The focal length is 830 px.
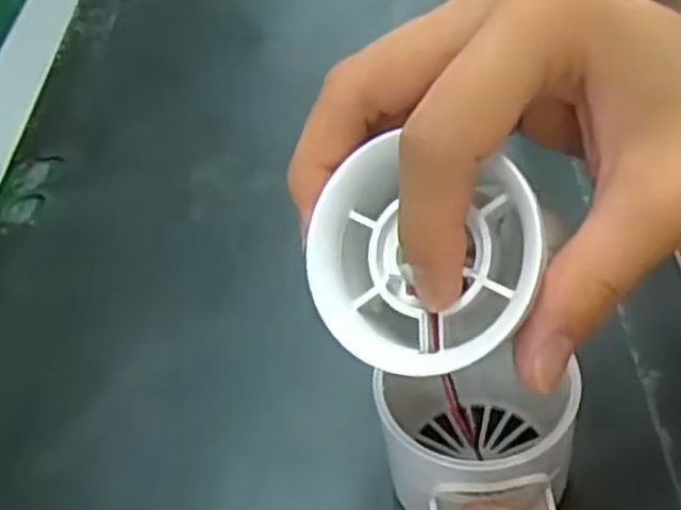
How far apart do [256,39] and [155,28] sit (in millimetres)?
67

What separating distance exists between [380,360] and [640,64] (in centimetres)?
8.7

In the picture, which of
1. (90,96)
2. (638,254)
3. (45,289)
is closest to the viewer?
(638,254)

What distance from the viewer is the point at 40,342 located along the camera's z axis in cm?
33.0

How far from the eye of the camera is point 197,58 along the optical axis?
1.559ft

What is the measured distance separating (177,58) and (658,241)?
355 mm

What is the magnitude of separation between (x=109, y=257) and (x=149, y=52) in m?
0.169

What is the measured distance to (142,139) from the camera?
1.389ft

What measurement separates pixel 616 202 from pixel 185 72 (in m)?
0.334

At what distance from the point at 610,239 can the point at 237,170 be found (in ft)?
0.796

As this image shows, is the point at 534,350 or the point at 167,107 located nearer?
the point at 534,350

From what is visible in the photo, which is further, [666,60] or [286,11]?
[286,11]

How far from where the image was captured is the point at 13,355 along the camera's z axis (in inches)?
12.88

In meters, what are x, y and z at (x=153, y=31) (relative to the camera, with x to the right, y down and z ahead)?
(-0.111, -0.133, 0.496)

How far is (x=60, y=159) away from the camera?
417 mm

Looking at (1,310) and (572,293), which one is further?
(1,310)

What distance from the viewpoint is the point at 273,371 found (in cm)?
31.0

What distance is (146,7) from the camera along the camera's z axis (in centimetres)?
51.9

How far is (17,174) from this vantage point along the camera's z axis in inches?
16.15

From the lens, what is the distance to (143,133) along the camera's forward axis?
1.404ft

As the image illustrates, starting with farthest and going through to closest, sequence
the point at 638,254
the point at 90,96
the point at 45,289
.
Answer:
the point at 90,96 > the point at 45,289 > the point at 638,254

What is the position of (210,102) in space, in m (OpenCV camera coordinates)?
(-0.068, -0.080, 0.439)

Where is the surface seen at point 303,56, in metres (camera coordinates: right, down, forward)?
(-0.020, -0.110, 0.461)
